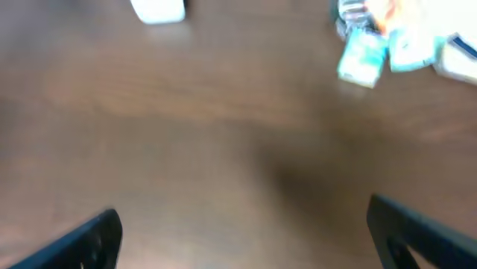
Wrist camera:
Q: lateral offset of the teal packet at (361, 63) from the end effector's fingertips. (in centimeters) No need to be exact.
Answer:
17 right
By how much should the gripper move forward to bring its tips level with the teal packet at (361, 63) in centimeters? No need to be exact. Just the number.
Answer:
27
